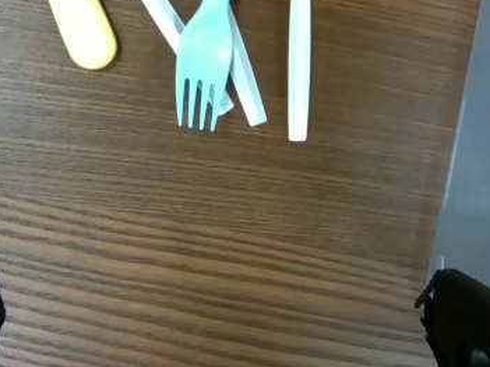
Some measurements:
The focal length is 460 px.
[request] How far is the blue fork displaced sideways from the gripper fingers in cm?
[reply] left: 0.4 cm
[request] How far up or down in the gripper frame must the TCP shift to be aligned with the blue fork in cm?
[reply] up: 1.9 cm
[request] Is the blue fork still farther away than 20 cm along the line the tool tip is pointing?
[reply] no
